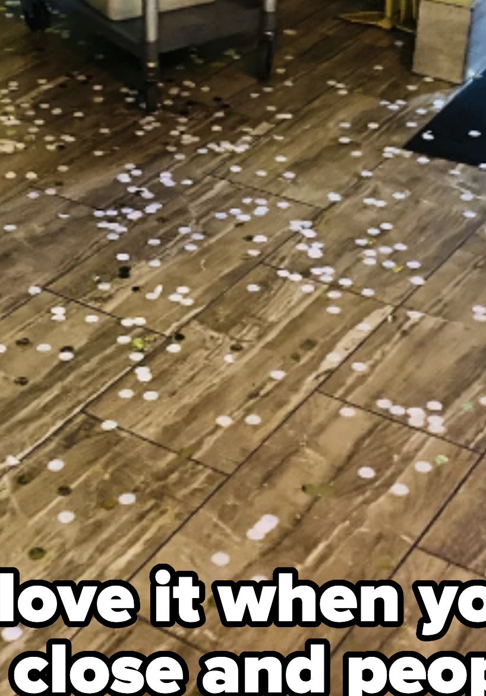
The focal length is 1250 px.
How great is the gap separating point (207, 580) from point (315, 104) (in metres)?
1.59

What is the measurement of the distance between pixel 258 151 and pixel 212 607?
136 cm

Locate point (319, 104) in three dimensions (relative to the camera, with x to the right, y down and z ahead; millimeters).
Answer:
(180, -582, 2977)

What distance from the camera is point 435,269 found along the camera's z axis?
2370 millimetres

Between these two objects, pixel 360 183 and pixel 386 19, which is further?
pixel 386 19

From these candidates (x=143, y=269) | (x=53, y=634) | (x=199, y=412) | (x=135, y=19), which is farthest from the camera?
(x=135, y=19)

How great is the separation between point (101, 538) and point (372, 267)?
34.4 inches

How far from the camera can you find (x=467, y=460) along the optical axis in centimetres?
190

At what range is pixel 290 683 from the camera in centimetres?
155

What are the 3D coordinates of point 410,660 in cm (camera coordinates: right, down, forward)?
(21, 39, 159)

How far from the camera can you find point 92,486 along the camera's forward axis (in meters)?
1.82

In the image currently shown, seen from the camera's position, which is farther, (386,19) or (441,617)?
(386,19)

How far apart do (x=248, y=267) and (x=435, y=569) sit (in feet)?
2.69

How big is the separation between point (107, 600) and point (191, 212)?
1082 millimetres

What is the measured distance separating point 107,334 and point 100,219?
1.39 ft

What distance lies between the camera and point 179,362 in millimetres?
2087

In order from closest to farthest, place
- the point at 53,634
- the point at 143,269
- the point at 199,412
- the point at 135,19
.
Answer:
1. the point at 53,634
2. the point at 199,412
3. the point at 143,269
4. the point at 135,19

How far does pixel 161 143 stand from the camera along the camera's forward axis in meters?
2.79

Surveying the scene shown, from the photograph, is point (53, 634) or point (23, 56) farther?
point (23, 56)

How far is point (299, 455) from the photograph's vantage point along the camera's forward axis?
1895 mm

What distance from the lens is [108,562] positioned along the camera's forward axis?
169cm

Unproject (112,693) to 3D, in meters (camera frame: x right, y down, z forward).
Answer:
(-0.16, 0.42, 1.53)

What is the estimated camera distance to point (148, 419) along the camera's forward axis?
6.41 feet
